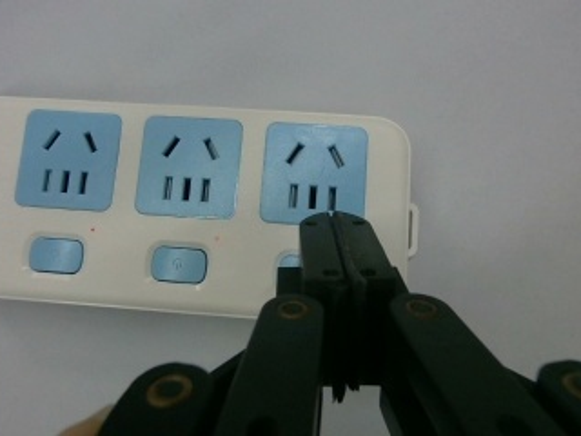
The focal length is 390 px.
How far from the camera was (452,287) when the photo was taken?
0.154m

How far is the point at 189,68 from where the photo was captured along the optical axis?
171mm

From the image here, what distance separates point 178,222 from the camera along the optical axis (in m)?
0.131

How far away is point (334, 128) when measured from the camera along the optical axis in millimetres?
133

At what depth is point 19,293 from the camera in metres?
0.132

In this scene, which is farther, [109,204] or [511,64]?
[511,64]

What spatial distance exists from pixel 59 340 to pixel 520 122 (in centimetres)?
20.8

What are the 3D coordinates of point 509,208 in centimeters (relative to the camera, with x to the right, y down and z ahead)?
(8.9, -0.4, 15.7)

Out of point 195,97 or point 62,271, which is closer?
point 62,271

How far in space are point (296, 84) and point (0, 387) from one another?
0.561 feet

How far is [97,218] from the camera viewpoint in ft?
0.435

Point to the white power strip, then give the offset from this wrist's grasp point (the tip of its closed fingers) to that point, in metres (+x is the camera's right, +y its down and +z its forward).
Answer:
(169, 206), offset (-0.053, -0.010, 0.020)

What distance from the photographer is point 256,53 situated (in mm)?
170

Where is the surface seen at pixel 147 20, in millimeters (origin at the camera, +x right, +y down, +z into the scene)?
(-63, -88, 175)

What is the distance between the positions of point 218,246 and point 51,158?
2.60 inches

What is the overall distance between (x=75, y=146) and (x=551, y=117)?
18.6 cm

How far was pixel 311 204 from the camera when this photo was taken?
0.130 metres
